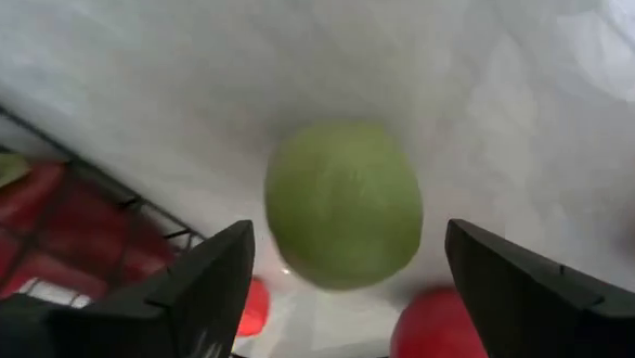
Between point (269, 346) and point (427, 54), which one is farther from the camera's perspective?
point (269, 346)

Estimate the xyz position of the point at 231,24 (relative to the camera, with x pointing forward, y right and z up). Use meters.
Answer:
(0.081, -0.020, 0.036)

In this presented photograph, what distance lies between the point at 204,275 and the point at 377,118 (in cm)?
6.2

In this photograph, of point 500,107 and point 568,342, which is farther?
point 500,107

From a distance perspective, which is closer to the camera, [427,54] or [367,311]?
[427,54]

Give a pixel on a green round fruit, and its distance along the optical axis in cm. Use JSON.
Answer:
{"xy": [344, 205], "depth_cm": 8.1}

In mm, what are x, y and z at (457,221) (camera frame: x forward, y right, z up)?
(102, 41, -13)

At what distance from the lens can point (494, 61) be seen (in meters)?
0.082

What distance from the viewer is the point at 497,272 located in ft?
0.262

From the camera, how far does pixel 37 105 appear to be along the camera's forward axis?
10.9 cm

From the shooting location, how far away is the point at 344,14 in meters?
0.077

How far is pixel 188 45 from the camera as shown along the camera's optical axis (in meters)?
0.087

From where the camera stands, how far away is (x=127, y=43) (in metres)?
0.088

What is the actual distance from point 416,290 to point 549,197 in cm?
9.5

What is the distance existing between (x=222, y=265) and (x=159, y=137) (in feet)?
0.189

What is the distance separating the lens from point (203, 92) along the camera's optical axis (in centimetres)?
9.8

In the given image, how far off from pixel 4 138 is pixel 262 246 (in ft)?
0.355

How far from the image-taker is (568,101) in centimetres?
8.9
